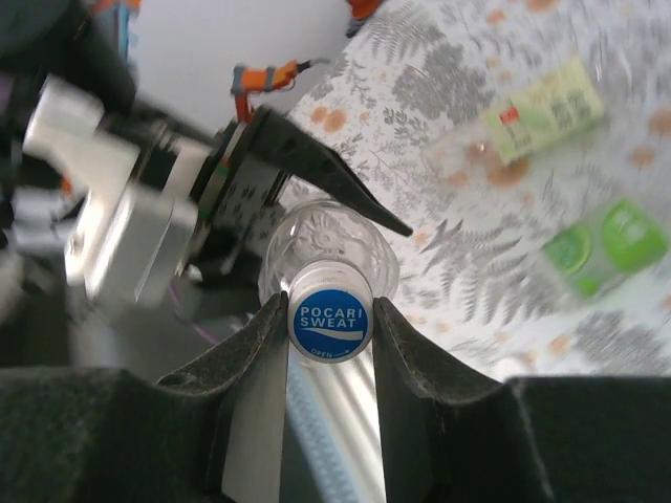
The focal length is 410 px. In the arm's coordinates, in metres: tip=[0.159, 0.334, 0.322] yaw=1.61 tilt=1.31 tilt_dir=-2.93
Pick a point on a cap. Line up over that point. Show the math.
Cap: pixel (329, 316)
Where the gripper would land: (332, 302)
Gap right in the picture ≈ 0.017 m
Gap up in the picture ≈ -0.013 m
Picture right, in the arm's axes = (cos(yaw), sin(yaw)) = (cos(1.61), sin(1.61)) = (-0.039, 0.999)
Picture up, in the arm's axes = (-sin(yaw), cos(yaw)) = (-0.999, -0.039)
Move = gap right · picture right + gap up · picture up = 0.017 · (-0.039, 0.999) + (-0.013) · (-0.999, -0.039) = (0.012, 0.017) m
Target = tip + move = (0.159, 0.334) + (0.012, 0.017) = (0.171, 0.351) m
Distance to move = √(0.012² + 0.017²) = 0.021 m
Lined up before the move (within 0.02 m)? 0.021 ≥ 0.02, so no
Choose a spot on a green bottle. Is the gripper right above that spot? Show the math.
Green bottle: pixel (606, 246)
Where the gripper would land: (332, 302)
Gap right in the picture ≈ 0.091 m
Gap up in the picture ≈ 0.087 m
Picture right, in the arm's axes = (cos(yaw), sin(yaw)) = (cos(1.61), sin(1.61)) = (-0.039, 0.999)
Picture up, in the arm's axes = (-sin(yaw), cos(yaw)) = (-0.999, -0.039)
Move = gap right · picture right + gap up · picture up = 0.091 · (-0.039, 0.999) + 0.087 · (-0.999, -0.039) = (-0.090, 0.088) m
Target = tip + move = (0.159, 0.334) + (-0.090, 0.088) = (0.069, 0.422) m
Distance to move = √((-0.090)² + 0.088²) = 0.126 m
Lined up (within 0.02 m)? 0.126 ≥ 0.02, so no
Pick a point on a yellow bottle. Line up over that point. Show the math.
Yellow bottle: pixel (540, 110)
Where the gripper would land: (332, 302)
Gap right in the picture ≈ 0.068 m
Gap up in the picture ≈ 0.235 m
Picture right, in the arm's axes = (cos(yaw), sin(yaw)) = (cos(1.61), sin(1.61)) = (-0.039, 0.999)
Picture up, in the arm's axes = (-sin(yaw), cos(yaw)) = (-0.999, -0.039)
Move = gap right · picture right + gap up · picture up = 0.068 · (-0.039, 0.999) + 0.235 · (-0.999, -0.039) = (-0.237, 0.059) m
Target = tip + move = (0.159, 0.334) + (-0.237, 0.059) = (-0.078, 0.393) m
Distance to move = √((-0.237)² + 0.059²) = 0.244 m
Lined up before the move (within 0.02 m)? 0.244 ≥ 0.02, so no
